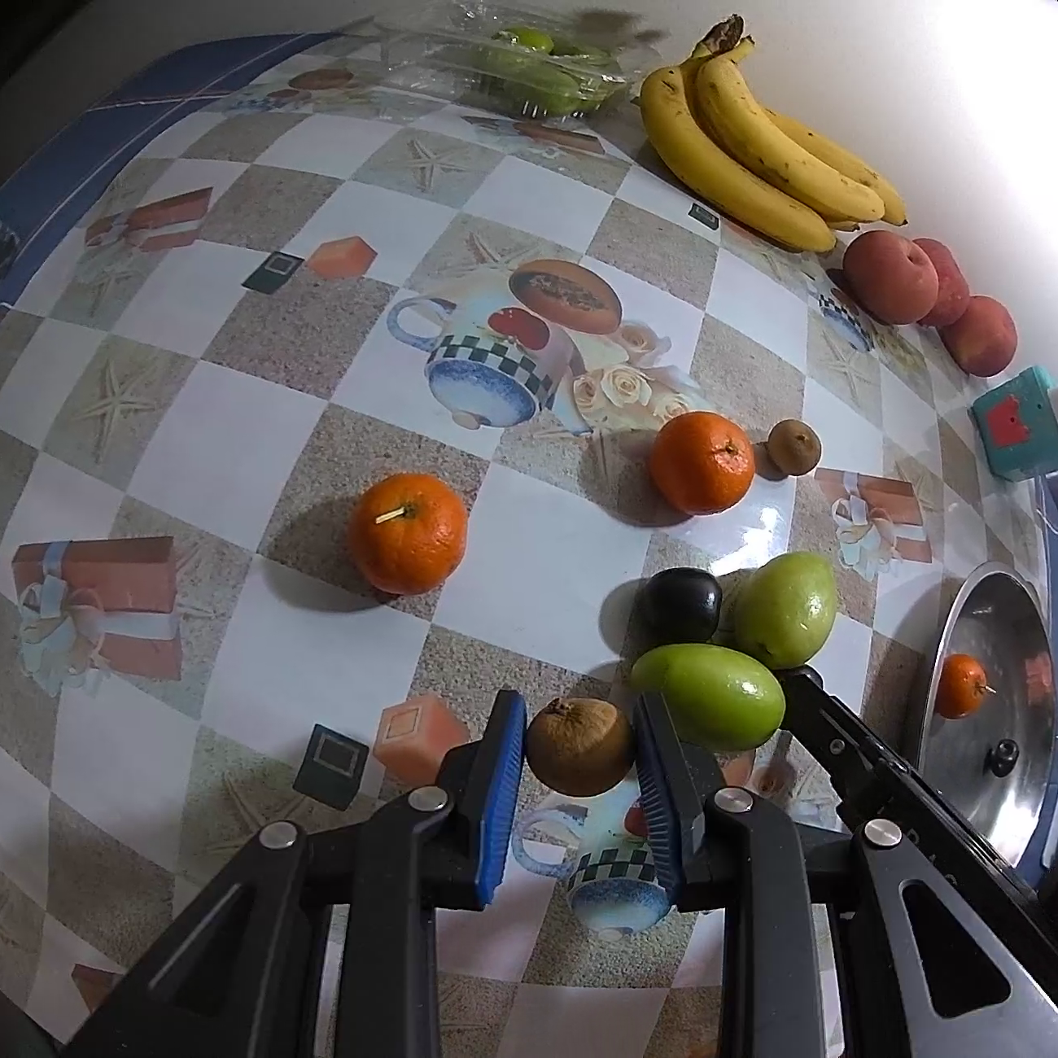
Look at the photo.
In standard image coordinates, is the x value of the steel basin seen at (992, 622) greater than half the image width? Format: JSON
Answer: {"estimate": "yes"}
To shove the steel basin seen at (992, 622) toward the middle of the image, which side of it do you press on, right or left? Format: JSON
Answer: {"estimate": "right"}
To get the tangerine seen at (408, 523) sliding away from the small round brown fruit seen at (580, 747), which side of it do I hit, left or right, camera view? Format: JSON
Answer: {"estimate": "right"}
